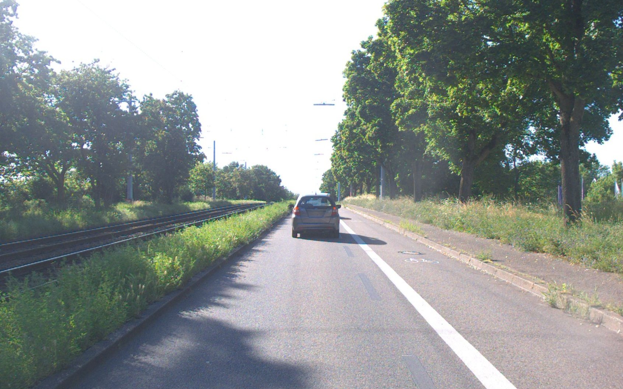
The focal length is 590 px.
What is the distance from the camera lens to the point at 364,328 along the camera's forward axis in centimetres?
675

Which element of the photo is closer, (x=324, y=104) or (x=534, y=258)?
(x=534, y=258)

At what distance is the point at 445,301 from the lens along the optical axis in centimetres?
852

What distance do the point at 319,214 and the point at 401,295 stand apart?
10.9 m

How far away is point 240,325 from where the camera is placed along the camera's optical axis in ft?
22.5

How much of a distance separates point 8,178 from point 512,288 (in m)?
53.9

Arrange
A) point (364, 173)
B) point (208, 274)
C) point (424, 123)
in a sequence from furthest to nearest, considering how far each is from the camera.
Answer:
point (364, 173) > point (424, 123) > point (208, 274)

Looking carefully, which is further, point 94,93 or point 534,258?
point 94,93

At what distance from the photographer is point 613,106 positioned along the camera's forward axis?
16.2 m

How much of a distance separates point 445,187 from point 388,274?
47.0m

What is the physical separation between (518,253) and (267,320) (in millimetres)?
8550

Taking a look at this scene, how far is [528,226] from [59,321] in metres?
14.1

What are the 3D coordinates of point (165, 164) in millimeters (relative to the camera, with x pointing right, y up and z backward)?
(-17455, 3402, -71622)

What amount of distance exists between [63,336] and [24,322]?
323mm

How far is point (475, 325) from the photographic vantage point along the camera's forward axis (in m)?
7.00

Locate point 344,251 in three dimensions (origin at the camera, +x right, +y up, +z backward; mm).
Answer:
(867, -1417, -15439)

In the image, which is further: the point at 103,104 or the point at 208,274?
the point at 103,104

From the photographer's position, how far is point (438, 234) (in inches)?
795

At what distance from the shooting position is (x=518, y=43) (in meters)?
13.8

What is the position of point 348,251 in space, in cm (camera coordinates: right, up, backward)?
(97, -143, -1554)

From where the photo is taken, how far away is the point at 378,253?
49.3 ft

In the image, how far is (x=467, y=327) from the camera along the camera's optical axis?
265 inches

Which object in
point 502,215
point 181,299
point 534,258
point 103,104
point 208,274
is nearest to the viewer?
point 181,299
